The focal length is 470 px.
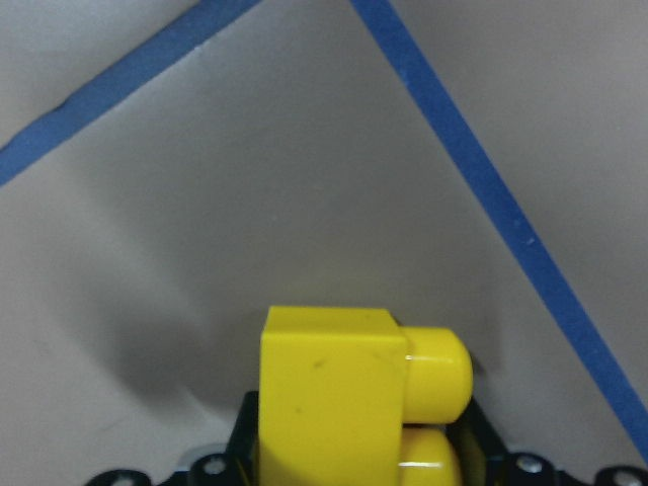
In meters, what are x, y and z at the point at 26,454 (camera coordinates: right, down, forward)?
(-0.098, 0.069, 0.153)

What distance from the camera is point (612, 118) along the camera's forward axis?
15.0 centimetres

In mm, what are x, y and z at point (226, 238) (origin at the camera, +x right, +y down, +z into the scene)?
(-32, -2, 149)

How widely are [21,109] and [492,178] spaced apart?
5.80 inches

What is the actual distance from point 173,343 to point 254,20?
0.104 metres

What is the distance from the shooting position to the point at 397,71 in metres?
0.146

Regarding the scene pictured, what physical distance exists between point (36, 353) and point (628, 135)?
20.3 cm

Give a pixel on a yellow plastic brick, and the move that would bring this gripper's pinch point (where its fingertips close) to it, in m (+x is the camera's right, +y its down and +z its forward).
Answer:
(330, 396), offset (-0.011, -0.020, -0.044)

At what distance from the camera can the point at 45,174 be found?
0.144 meters

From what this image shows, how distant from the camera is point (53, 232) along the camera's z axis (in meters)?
0.146

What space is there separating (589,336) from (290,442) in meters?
0.107

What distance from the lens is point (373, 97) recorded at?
0.146 m

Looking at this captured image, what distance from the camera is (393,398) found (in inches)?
4.61

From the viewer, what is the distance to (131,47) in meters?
0.142

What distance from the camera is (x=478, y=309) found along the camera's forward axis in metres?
0.155
